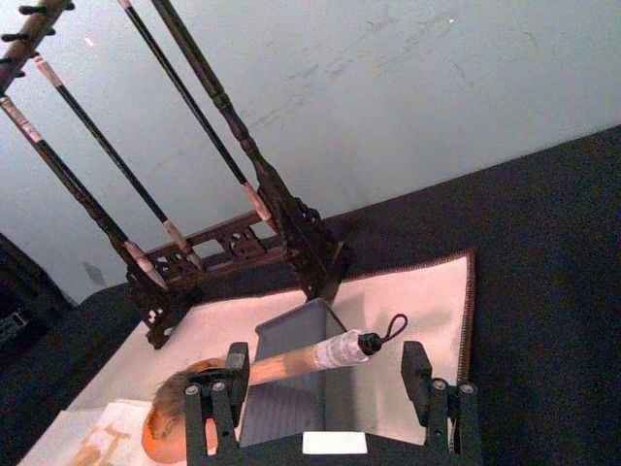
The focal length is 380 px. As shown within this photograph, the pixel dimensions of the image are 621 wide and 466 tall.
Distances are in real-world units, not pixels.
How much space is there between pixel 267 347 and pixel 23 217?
0.86 m

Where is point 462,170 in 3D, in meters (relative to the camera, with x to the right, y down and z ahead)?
(0.178, -0.073, 0.441)

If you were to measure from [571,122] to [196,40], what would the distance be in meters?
0.43

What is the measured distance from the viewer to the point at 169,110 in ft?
1.78

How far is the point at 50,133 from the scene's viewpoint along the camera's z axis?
670 millimetres

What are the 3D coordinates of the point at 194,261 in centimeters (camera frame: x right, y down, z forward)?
(-12.9, 3.2, 43.1)

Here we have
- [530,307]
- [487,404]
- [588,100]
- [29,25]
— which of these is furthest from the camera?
[588,100]

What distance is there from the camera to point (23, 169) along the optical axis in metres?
0.76

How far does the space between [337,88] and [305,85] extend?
0.130 ft

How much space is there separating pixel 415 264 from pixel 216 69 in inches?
13.53

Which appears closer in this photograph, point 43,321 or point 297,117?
point 297,117

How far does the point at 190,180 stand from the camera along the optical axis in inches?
23.97

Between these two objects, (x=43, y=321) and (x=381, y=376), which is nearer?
(x=381, y=376)

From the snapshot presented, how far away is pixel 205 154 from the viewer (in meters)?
0.57

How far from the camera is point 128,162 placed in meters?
0.64

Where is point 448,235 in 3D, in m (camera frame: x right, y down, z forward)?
(0.132, 0.002, 0.359)

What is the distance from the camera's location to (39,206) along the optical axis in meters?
0.82

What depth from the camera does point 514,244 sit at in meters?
0.30

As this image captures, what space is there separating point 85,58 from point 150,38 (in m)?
0.33

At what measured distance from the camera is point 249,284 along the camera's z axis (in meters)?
0.51

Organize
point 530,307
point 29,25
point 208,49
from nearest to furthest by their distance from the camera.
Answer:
point 530,307
point 29,25
point 208,49

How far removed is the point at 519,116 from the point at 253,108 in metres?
0.31

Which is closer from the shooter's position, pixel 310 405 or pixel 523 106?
pixel 310 405
